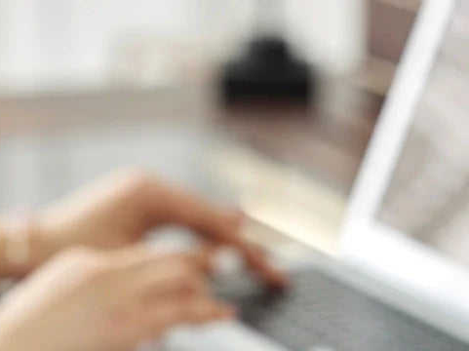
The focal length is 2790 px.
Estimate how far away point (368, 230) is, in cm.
209.9
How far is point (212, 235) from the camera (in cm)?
214.6
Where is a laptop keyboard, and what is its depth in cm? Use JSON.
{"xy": [338, 325], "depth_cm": 196.2}
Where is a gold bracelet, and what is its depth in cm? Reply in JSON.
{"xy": [19, 242], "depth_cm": 214.0}
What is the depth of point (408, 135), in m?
2.079
